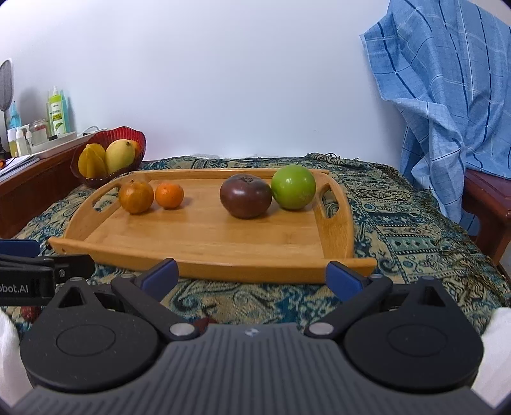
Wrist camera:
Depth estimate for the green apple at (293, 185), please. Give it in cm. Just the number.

28.9

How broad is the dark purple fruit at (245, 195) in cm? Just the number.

6.1

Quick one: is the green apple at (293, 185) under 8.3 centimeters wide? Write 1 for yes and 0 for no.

1

